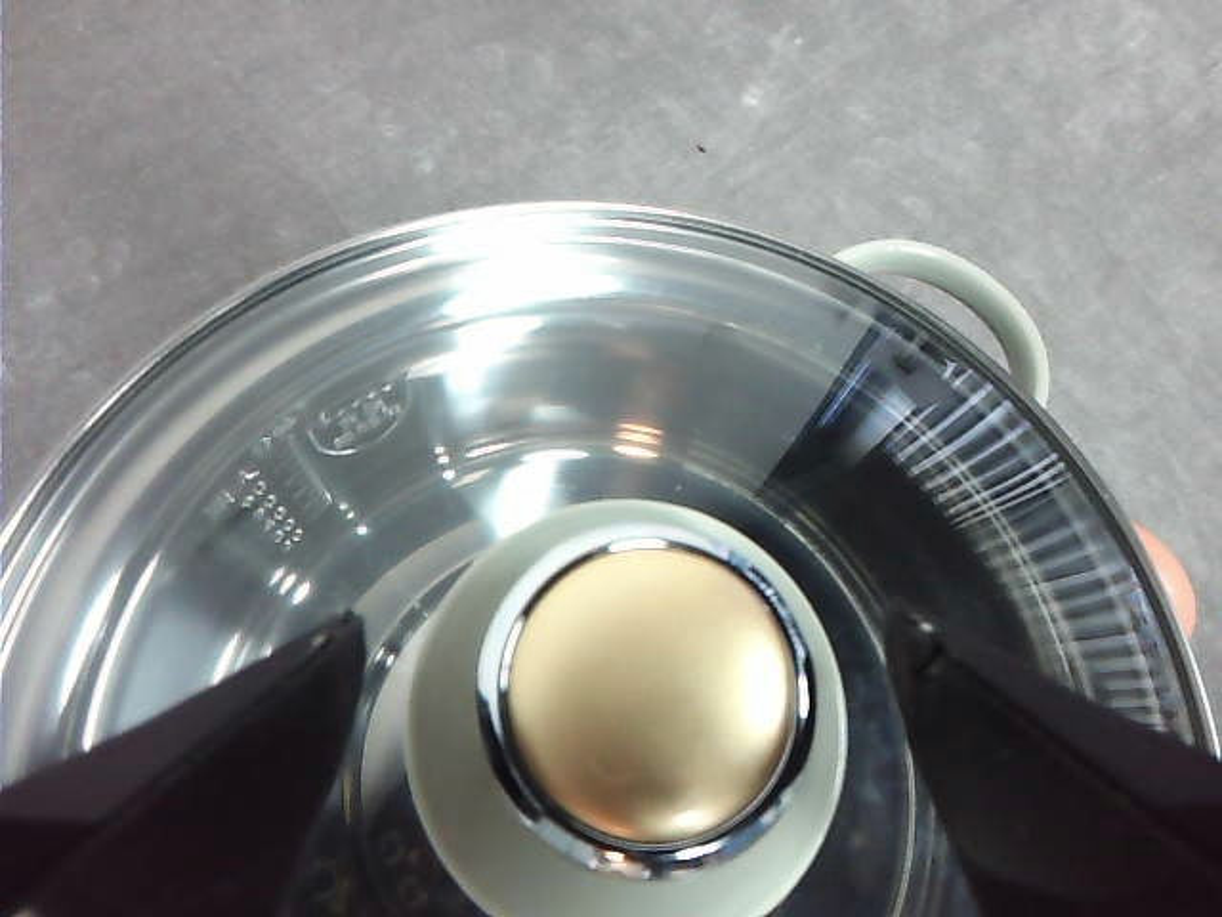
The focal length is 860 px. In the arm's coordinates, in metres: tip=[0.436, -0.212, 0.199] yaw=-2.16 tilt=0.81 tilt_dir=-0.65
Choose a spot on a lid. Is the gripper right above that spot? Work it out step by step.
Lid: at (461, 377)
Spot straight below the gripper: (624, 635)
Offset right in the picture ≈ -0.036 m
Offset up in the picture ≈ 0.079 m
Picture right, in the arm's axes = (cos(yaw), sin(yaw)) = (cos(-2.16), sin(-2.16)) = (-0.556, -0.831)
Picture up, in the arm's axes = (-sin(yaw), cos(yaw)) = (0.831, -0.556)
Move = offset right × picture right + offset up × picture up = -0.036 × (-0.556, -0.831) + 0.079 × (0.831, -0.556) = (0.086, -0.014) m
Goal = tip + move = (0.436, -0.212) + (0.086, -0.014) = (0.522, -0.226) m
Length of the move = √(0.086² + (-0.014)²) = 0.087 m
Lined up (within 0.02 m)? 0.087 ≥ 0.02, so no
